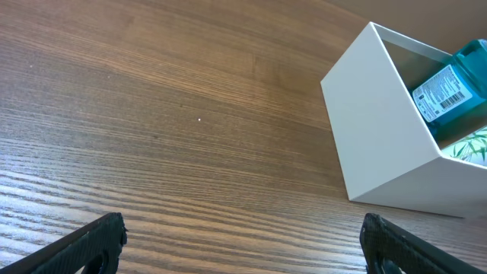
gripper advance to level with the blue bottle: 22.9 cm.
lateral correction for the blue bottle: Right.
